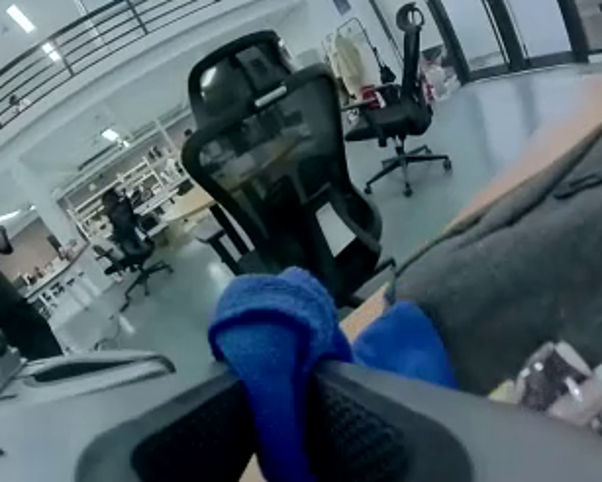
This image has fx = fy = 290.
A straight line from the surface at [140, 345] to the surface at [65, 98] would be 3655 millimeters long.
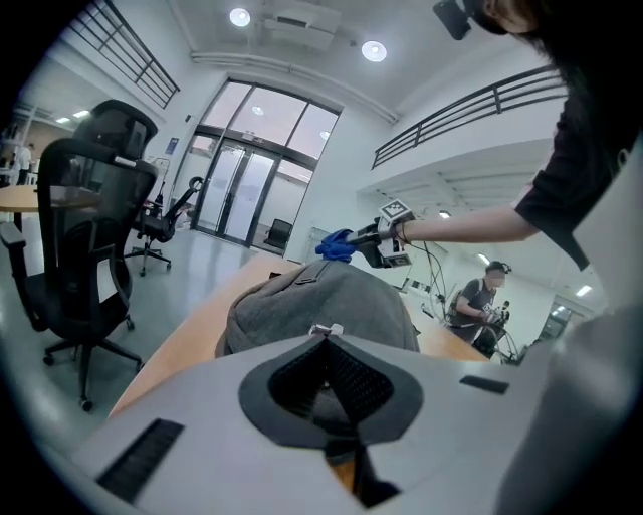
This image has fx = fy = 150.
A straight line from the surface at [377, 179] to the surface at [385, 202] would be 1168 millimeters long.
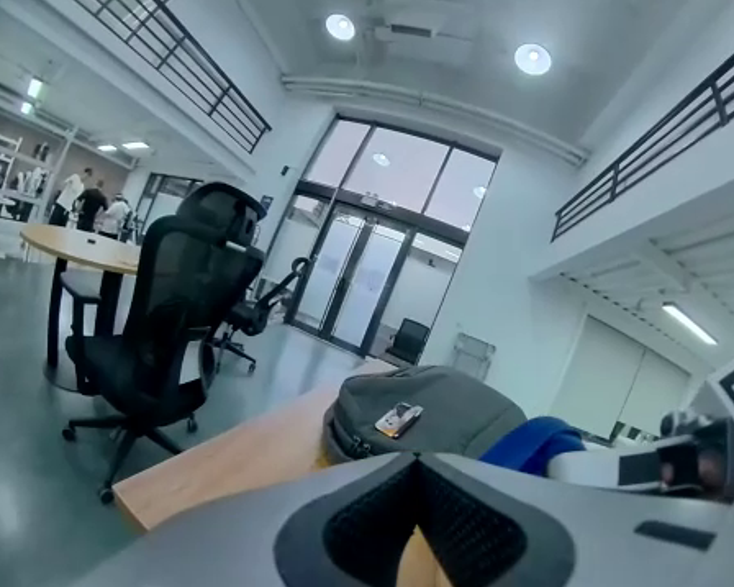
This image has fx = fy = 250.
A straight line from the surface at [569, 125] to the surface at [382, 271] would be 4271 millimeters long.
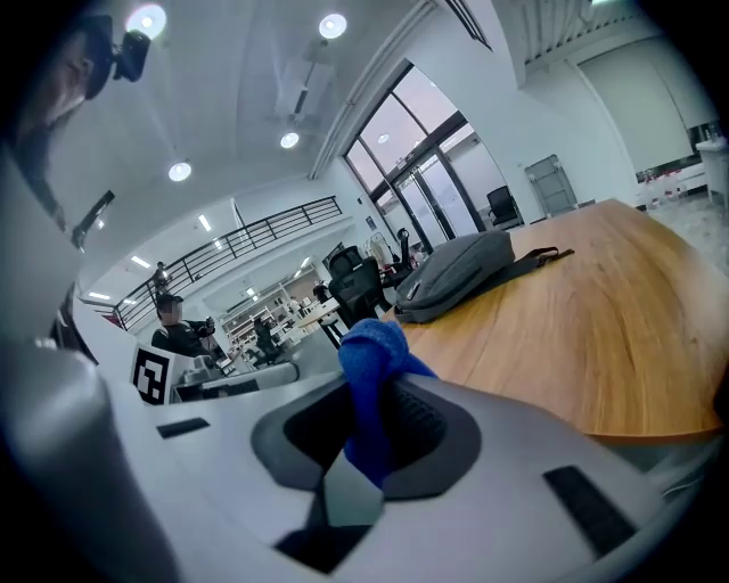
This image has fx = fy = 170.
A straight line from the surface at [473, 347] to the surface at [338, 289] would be 1035 millimeters long.
